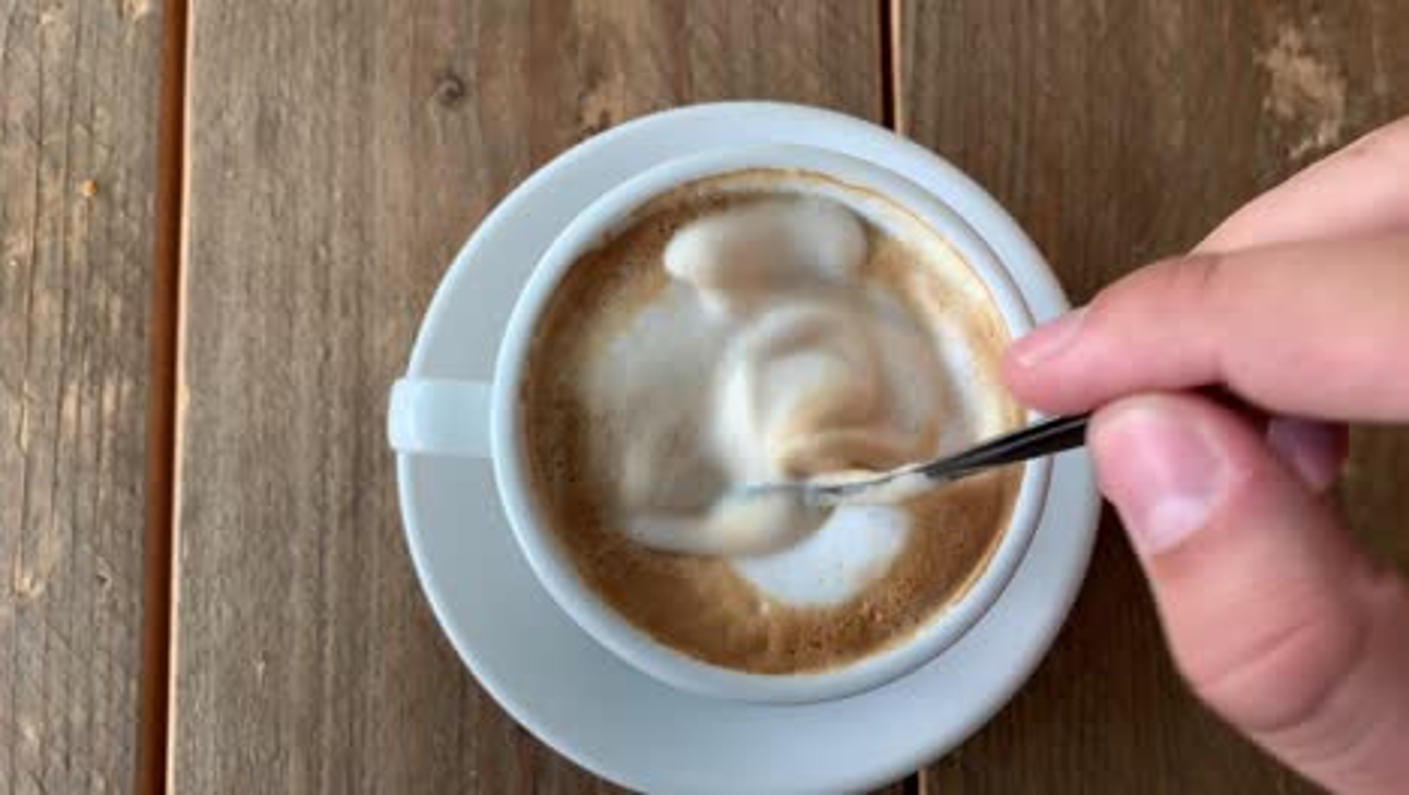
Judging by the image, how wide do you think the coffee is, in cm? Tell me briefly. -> Maybe 8.9 cm.
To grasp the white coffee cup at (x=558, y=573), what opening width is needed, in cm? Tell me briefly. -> Probably around 9.8 cm.
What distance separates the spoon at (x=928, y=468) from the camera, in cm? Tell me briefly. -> Looks like 38.3 cm.
